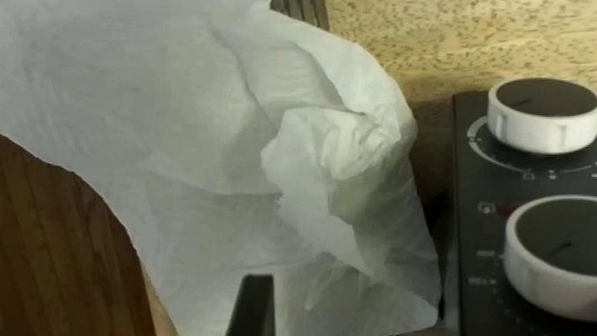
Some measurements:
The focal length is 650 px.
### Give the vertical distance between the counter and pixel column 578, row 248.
Its height is 16.3cm.

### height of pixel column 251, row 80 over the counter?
It's 3.4cm up.

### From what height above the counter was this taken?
It's 32.2cm up.

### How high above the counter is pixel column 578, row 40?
Its height is 0.0cm.

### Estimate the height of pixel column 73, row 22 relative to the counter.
Its height is 5.4cm.

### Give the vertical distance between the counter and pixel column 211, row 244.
Its height is 3.1cm.

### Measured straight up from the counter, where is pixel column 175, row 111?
It's 3.5cm up.

